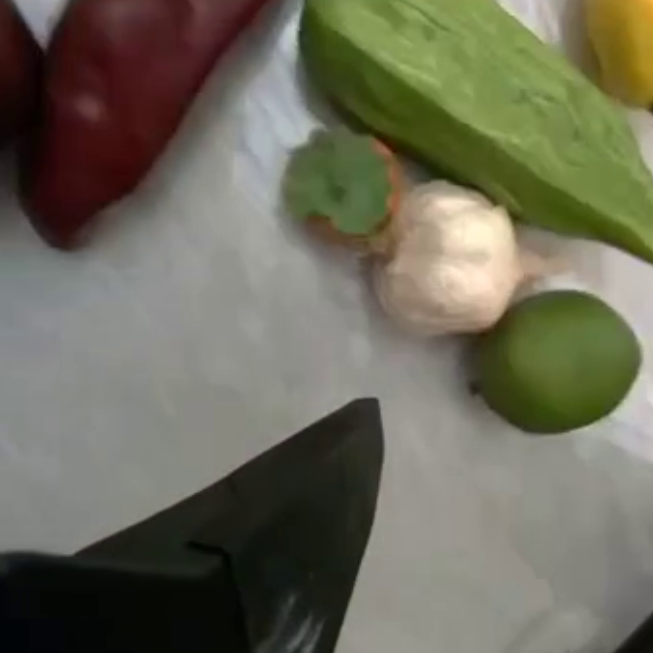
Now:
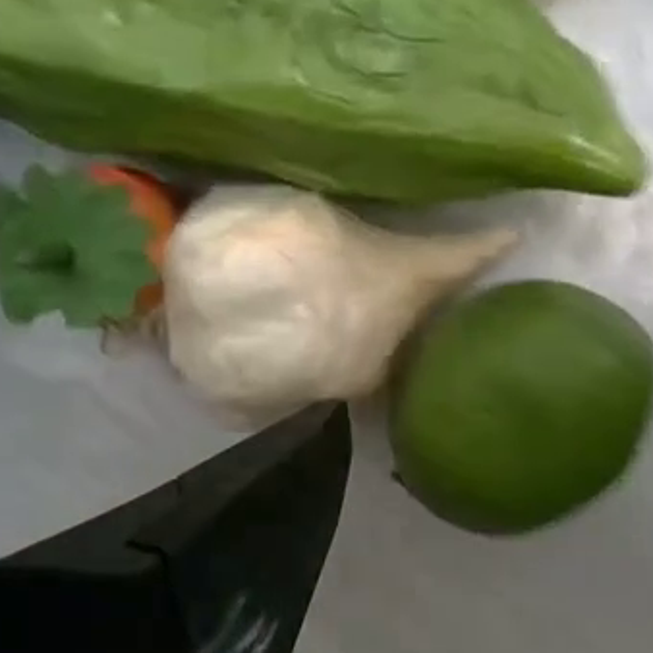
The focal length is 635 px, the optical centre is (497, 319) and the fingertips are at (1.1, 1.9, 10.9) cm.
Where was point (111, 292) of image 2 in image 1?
[358, 217]
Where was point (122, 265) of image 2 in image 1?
[371, 205]
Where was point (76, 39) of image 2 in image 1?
[442, 89]
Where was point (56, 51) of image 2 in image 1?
[427, 88]
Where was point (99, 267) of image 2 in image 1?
[358, 200]
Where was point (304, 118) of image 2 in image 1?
[531, 169]
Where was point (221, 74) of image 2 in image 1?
[502, 131]
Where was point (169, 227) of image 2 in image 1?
[400, 196]
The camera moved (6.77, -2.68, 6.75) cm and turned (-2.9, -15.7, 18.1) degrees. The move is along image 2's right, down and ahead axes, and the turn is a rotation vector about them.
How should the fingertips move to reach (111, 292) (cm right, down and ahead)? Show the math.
Match in image 1: (358, 217)
Lens distortion: small
With the camera's turn undone = (358, 217) rotated by (2.9, 15.7, -18.1) degrees = (502, 208)
Parallax in x = 502 - 111 = 391 px
Pixels from centre = 502 - 497 = 5 px
Depth = (focal length · move right - pixels from centre · move ahead) / parallax = (635 · 6.77 - 5 · 6.75) / 391 = (4298.95 - 33.75) / 391 = 4265.2 / 391 = 10.9 cm
Right of the camera = (x - centre x) · depth / focal length = (111 - 497) · 10.9 / 635 = -6.6 cm
Down from the camera = (y - centre y) · depth / focal length = (292 - 319) · 10.9 / 635 = -0.5 cm
Offset = (right, down, depth) - fingertips = (-6.6, -0.5, 10.9) - (1.1, 1.9, 10.9) = (-7.7, -2.4, 0.0) cm
If I closed now, would that point be between the fingertips? no
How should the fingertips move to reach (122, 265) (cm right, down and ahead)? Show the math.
Match in image 1: (371, 205)
Lens distortion: small
With the camera's turn undone = (371, 205) rotated by (2.9, 15.7, -18.1) degrees = (510, 192)
Parallax in x = 510 - 122 = 388 px
Pixels from centre = 510 - 497 = 13 px
Depth = (focal length · move right - pixels from centre · move ahead) / parallax = (635 · 6.77 - 13 · 6.75) / 388 = (4298.95 - 87.75) / 388 = 4211.2 / 388 = 10.9 cm
Right of the camera = (x - centre x) · depth / focal length = (122 - 497) · 10.9 / 635 = -6.4 cm
Down from the camera = (y - centre y) · depth / focal length = (265 - 319) · 10.9 / 635 = -0.9 cm
Offset = (right, down, depth) - fingertips = (-6.4, -0.9, 10.9) - (1.1, 1.9, 10.9) = (-7.5, -2.8, 0.0) cm
If I closed now, would that point be between the fingertips? no
